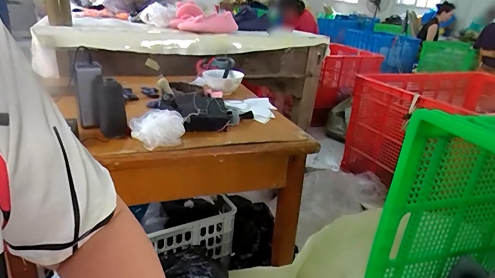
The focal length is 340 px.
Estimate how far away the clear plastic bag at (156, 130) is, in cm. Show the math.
Endpoints: (130, 129), (185, 129)
Real span ≈ 10.7 cm
Span in pixels = 185 - 130 = 55 px
Distance = focal length * real span / span in pixels = 340 * 10.7 / 55 = 66.1 cm
